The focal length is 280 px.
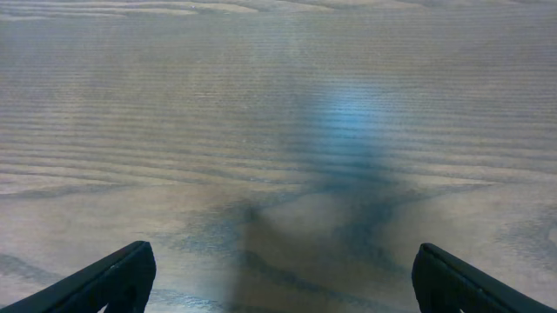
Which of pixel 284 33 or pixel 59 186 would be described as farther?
pixel 284 33

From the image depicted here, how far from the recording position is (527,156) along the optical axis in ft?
0.65

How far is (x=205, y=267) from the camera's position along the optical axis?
17.8 centimetres

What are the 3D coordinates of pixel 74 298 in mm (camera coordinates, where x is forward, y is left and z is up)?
(63, 46, -32)

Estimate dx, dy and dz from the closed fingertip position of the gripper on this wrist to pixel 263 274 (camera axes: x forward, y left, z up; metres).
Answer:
(0.079, 0.010, -0.039)

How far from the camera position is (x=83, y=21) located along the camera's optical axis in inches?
11.21

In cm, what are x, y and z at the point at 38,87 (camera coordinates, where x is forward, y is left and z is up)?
(24.9, 21.6, 6.2)

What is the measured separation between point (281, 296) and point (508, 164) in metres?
0.18

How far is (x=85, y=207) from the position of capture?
199mm

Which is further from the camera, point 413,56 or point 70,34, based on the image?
point 70,34

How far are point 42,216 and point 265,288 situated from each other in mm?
166

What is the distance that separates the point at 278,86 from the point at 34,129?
0.20 metres

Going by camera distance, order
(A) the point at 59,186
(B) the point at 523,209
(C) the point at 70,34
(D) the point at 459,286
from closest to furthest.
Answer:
(D) the point at 459,286 < (B) the point at 523,209 < (A) the point at 59,186 < (C) the point at 70,34

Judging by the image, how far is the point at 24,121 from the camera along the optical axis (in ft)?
0.77

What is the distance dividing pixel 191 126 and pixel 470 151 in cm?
20.9

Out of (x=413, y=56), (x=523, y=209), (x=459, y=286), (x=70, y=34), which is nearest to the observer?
(x=459, y=286)

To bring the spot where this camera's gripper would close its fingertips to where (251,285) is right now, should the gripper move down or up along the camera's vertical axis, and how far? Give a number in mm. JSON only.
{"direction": "down", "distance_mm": 45}

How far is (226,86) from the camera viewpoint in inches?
9.39

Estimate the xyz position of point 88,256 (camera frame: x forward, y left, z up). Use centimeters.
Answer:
(18.4, 12.7, -6.5)

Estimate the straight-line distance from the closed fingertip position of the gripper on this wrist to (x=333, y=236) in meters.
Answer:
0.10

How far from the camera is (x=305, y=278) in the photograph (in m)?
0.17

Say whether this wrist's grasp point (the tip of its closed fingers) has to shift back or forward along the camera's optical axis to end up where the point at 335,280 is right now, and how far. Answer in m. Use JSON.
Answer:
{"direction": "forward", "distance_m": 0.075}

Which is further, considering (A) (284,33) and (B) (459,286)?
(A) (284,33)

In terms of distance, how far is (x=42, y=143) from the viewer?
22.3 cm

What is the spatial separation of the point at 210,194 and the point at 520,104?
24.5 centimetres

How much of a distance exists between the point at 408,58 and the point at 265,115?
0.439 ft

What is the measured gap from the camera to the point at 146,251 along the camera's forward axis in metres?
0.09
